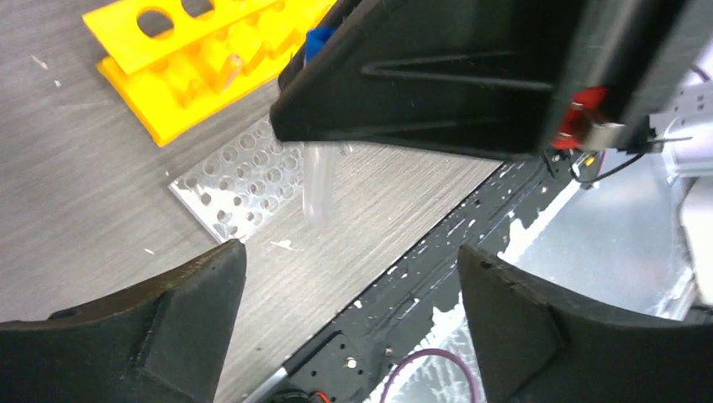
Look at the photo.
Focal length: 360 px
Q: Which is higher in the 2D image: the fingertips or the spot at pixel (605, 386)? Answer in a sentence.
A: The fingertips are higher in the 2D image.
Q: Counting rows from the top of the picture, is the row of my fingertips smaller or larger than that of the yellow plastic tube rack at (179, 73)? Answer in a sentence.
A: The row number is larger for the fingertips.
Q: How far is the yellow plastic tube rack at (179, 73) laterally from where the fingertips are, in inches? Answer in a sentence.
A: Taken left-right from the claw, the yellow plastic tube rack at (179, 73) is located 5.9 inches to the left.
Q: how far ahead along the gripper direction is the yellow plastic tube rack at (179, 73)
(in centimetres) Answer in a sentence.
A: The fingertips would draw level with the yellow plastic tube rack at (179, 73) after a forward move of 20.2 centimetres.
